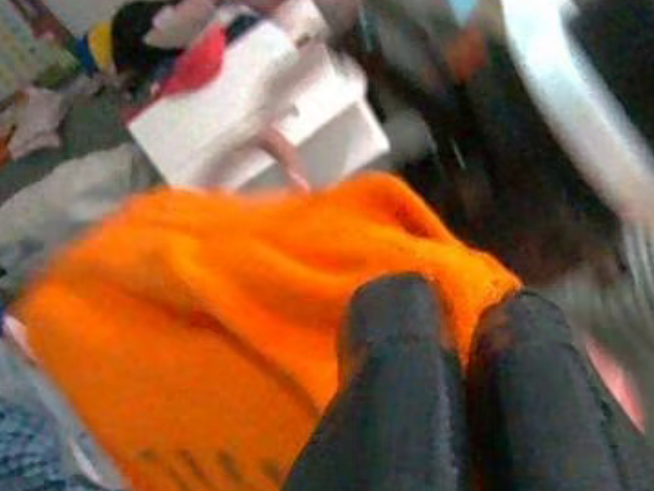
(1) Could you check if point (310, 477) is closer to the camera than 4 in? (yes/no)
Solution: Yes
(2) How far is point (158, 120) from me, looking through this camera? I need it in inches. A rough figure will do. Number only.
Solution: 50
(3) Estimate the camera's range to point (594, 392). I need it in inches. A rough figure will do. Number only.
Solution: 3
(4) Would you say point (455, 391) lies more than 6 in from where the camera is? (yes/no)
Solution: No
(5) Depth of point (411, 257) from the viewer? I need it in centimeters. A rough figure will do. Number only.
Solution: 11
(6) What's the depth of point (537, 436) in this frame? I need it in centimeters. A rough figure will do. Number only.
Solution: 6
